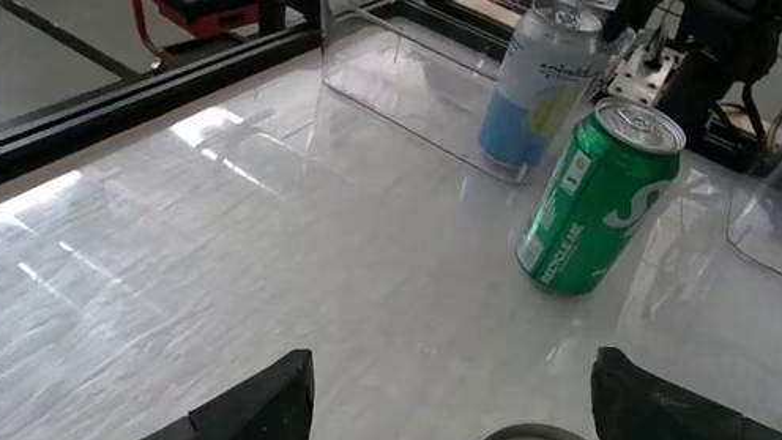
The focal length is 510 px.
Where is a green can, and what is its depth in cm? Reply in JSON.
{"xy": [617, 167], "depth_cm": 28.3}
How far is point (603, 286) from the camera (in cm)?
38.0
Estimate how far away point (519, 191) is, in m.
0.440
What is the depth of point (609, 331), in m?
0.350
